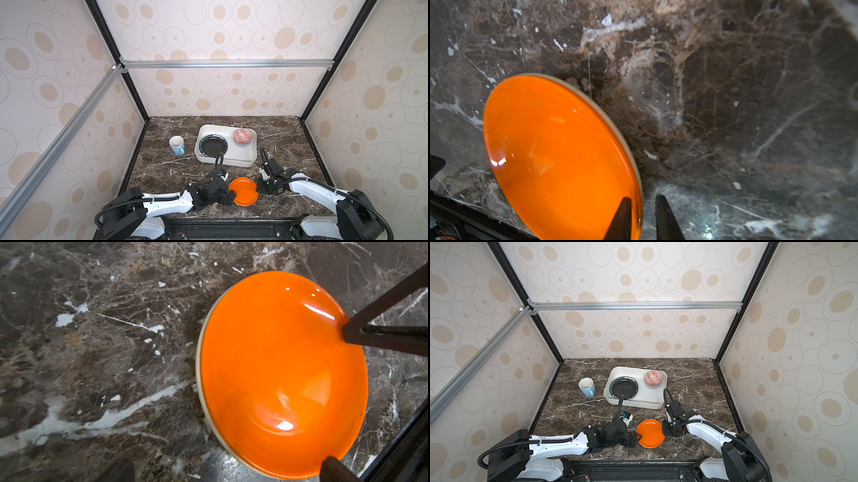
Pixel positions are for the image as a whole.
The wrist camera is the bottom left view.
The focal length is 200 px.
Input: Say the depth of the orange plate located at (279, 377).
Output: 165 millimeters
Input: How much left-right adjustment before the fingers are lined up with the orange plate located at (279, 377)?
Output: 46 millimeters to the right
